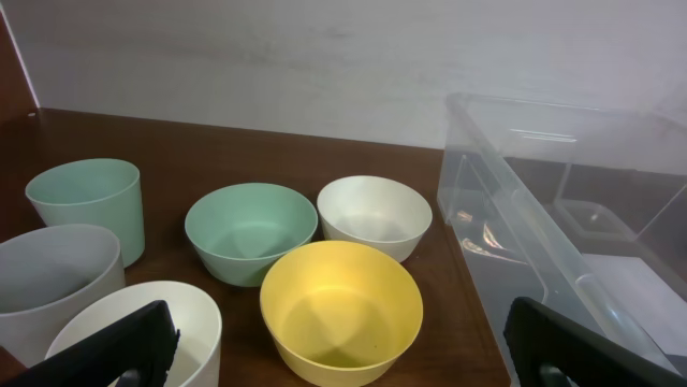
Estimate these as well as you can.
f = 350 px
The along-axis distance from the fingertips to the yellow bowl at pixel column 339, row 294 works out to 16.6cm.
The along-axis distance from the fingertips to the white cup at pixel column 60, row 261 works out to 12.2cm.
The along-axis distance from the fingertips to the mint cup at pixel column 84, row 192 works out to 20.9cm.
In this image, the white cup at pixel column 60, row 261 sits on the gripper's left.
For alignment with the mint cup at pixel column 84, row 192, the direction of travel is left.
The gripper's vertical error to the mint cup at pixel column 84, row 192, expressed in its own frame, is 6.4cm down.
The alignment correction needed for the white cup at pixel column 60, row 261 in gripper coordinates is 19.6cm left and 7.5cm down.
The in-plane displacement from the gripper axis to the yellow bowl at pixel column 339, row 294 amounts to 0.4cm left and 14.2cm down.
